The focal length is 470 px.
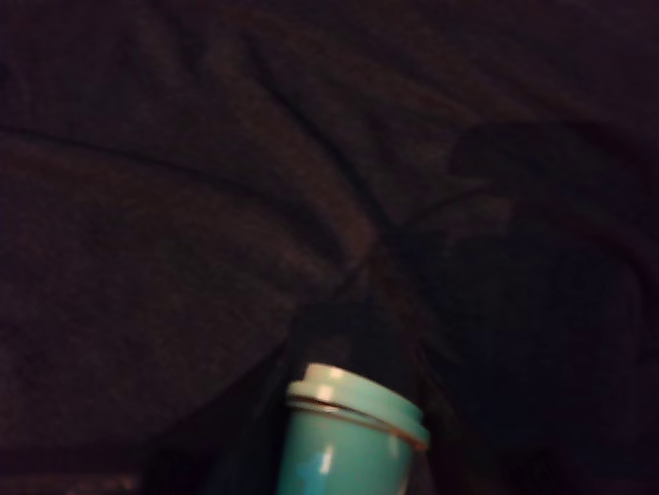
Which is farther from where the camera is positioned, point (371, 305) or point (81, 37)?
point (81, 37)

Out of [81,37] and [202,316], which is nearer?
[202,316]

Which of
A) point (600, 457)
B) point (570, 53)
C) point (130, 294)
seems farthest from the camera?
point (570, 53)

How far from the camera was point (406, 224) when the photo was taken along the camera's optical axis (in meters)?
0.232

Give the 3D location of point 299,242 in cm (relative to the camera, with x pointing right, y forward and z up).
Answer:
(-1.4, 22.8, 0.2)

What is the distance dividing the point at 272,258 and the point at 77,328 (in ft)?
0.299

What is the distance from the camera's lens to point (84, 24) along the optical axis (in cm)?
31.2

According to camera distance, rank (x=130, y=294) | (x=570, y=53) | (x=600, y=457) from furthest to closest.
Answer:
(x=570, y=53)
(x=130, y=294)
(x=600, y=457)

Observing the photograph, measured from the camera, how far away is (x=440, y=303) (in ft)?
0.692

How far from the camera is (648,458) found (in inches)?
7.02

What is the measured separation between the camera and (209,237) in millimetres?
231

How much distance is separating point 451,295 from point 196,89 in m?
0.191

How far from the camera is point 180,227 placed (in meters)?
0.234

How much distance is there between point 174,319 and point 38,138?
0.463 feet

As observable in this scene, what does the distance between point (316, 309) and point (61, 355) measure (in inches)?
4.41

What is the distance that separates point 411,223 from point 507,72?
4.92 inches

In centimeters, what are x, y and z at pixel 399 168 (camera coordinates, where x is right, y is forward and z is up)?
(3.8, 24.9, 4.2)

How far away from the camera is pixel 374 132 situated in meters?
0.262

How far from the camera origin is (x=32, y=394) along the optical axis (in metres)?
0.196

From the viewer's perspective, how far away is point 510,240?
226mm

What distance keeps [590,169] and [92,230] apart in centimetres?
25.7

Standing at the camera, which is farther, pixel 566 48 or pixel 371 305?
pixel 566 48

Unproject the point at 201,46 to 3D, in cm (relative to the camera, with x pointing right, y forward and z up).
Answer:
(-8.1, 29.9, 12.8)
